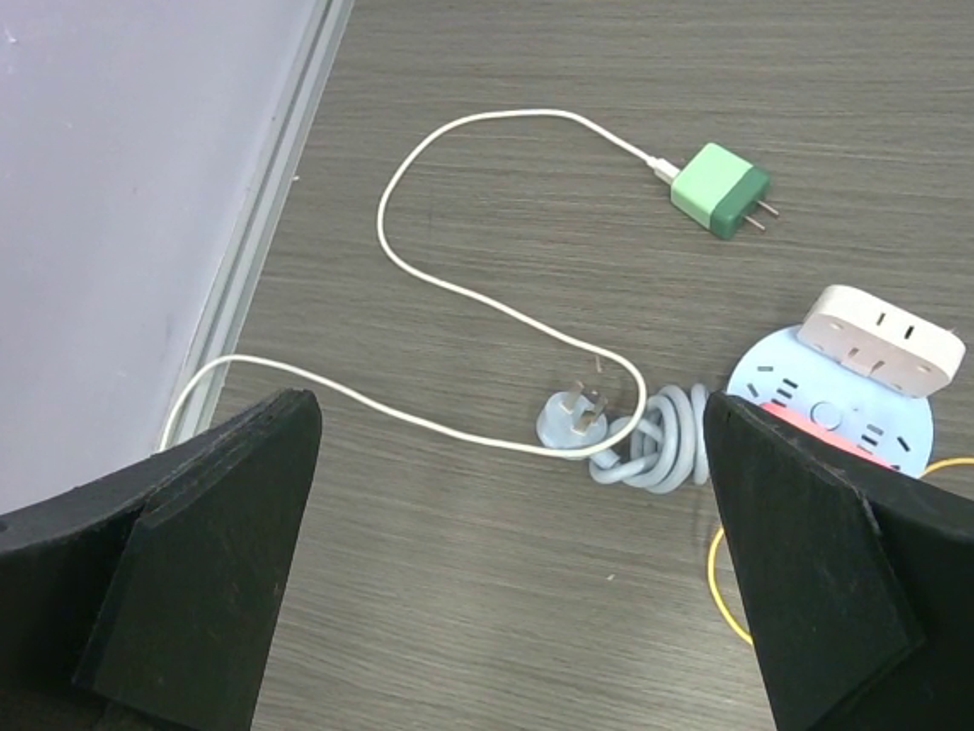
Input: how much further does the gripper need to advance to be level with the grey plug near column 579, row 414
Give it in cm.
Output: approximately 11.2 centimeters
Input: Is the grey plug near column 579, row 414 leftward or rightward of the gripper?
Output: right
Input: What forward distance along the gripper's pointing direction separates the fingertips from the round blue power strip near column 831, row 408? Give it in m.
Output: approximately 0.099 meters
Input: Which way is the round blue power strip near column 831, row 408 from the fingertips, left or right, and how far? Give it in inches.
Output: right by 6.2 inches
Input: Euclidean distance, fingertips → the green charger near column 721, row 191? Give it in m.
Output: approximately 0.283 meters
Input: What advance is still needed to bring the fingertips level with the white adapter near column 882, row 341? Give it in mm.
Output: approximately 97 millimeters
